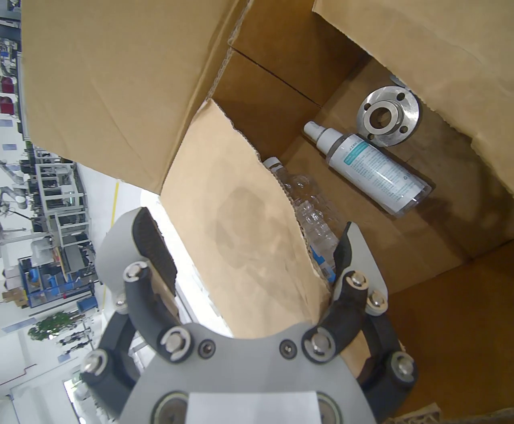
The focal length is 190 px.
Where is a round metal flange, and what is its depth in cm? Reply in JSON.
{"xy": [387, 114], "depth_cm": 18.7}
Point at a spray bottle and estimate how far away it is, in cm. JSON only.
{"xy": [373, 172], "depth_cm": 17.8}
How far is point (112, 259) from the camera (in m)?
0.085
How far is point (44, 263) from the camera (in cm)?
372.5
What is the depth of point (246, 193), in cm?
12.3
